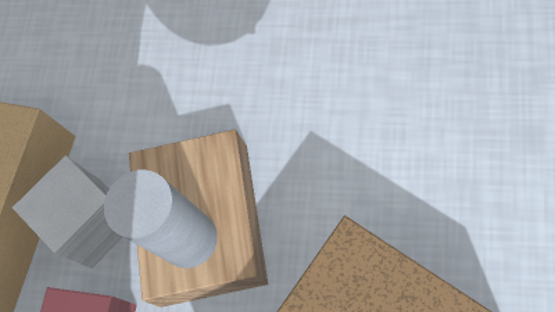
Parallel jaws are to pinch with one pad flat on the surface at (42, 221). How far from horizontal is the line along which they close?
90°
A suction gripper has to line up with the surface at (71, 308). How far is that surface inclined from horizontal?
0°
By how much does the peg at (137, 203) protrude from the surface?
6.1cm
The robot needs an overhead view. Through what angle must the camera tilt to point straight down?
22°
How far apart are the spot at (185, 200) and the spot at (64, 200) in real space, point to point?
7.2cm
